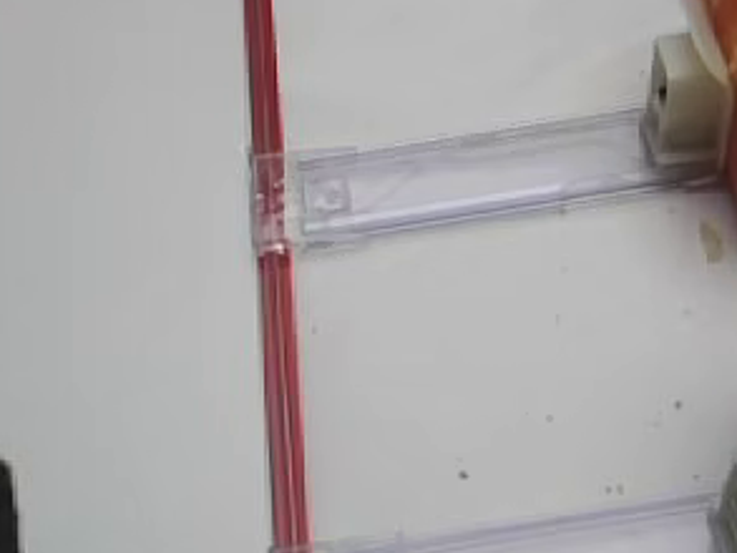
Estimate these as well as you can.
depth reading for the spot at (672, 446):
34.7 cm.
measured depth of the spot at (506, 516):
34.3 cm.
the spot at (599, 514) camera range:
33.9 cm.
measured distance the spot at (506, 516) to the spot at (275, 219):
12.8 cm.
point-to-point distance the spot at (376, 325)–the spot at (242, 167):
8.1 cm.
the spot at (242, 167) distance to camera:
42.3 cm.
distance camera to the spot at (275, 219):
40.9 cm.
